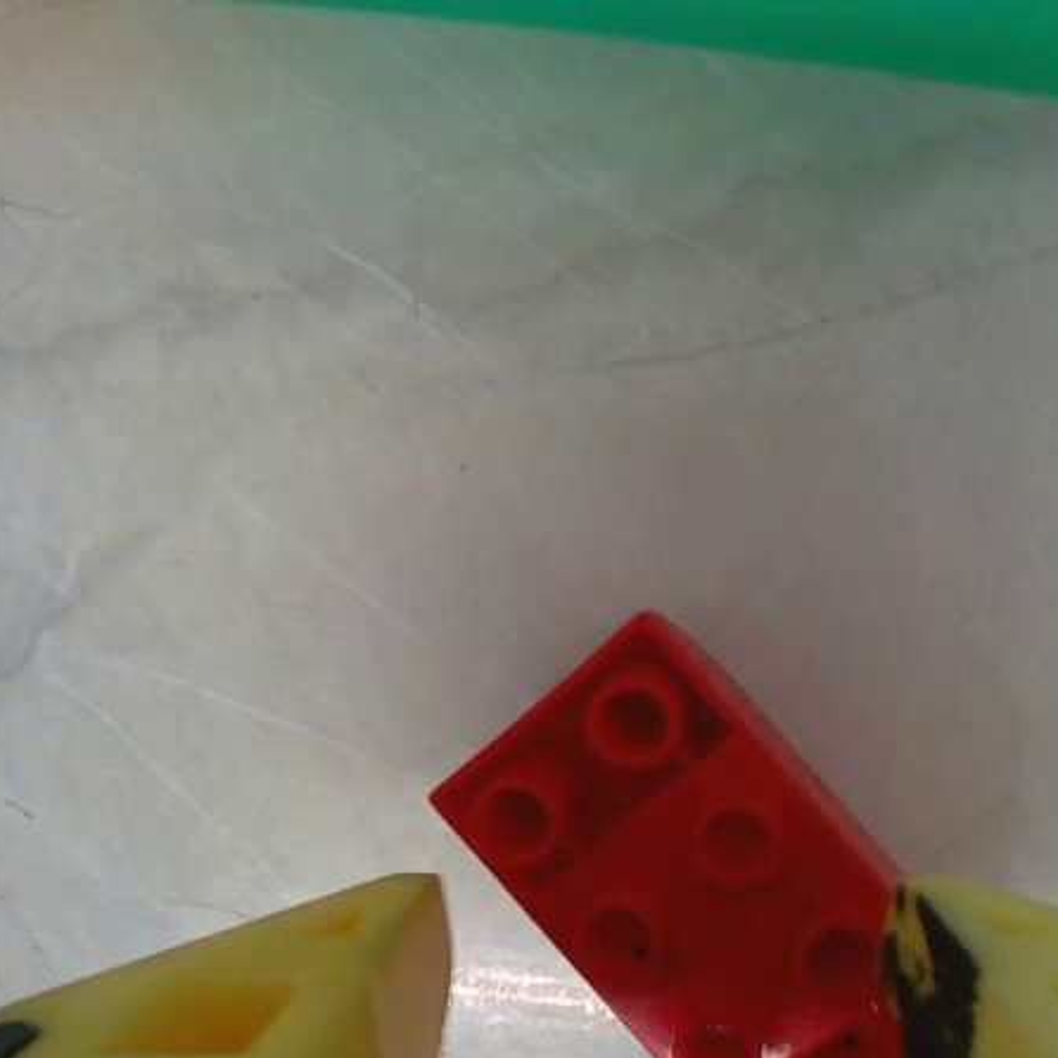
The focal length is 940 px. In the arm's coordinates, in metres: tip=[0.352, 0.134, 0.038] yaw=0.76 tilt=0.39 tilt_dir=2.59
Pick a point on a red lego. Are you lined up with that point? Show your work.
Red lego: pixel (646, 812)
Spot straight below the gripper: (675, 911)
Gap right in the image: about -0.003 m
Gap up in the image: about 0.011 m
Image right, in the arm's axes = (cos(yaw), sin(yaw)) = (cos(0.76), sin(0.76)) = (0.725, 0.689)
Image up, in the arm's axes = (-sin(yaw), cos(yaw)) = (-0.689, 0.725)
Move = gap right * image right + gap up * image up = -0.003 * (0.725, 0.689) + 0.011 * (-0.689, 0.725) = (-0.010, 0.006) m
Goal = tip + move = (0.352, 0.134) + (-0.010, 0.006) = (0.342, 0.140) m
Distance to move = sqrt((-0.010)^2 + 0.006^2) = 0.012 m
Lined up (within 0.02 m)? 0.012 < 0.02, so yes
